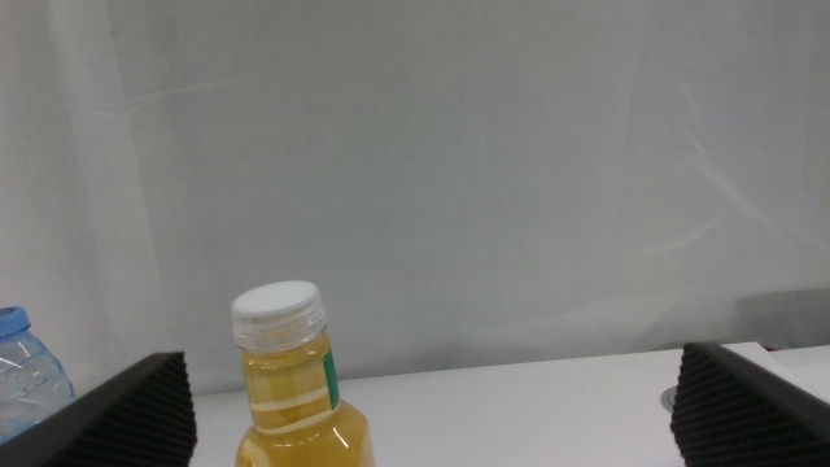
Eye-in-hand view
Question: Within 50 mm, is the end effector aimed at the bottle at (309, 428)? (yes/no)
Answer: No.

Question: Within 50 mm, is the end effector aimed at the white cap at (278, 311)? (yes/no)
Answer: No.

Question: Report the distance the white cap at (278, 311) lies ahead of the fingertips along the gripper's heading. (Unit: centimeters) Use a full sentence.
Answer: Depth-wise, along the approach, the white cap at (278, 311) lies in front of the fingers by 11.3 cm.

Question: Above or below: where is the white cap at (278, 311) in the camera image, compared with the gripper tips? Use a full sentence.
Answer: In the camera image, the white cap at (278, 311) is above the gripper tips.

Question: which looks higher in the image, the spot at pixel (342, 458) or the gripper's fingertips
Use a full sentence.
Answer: The gripper's fingertips are higher in the image.

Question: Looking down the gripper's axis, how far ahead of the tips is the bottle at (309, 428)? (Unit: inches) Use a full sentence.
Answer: The approach-axis offset between the TCP and the bottle at (309, 428) is 4.1 in.

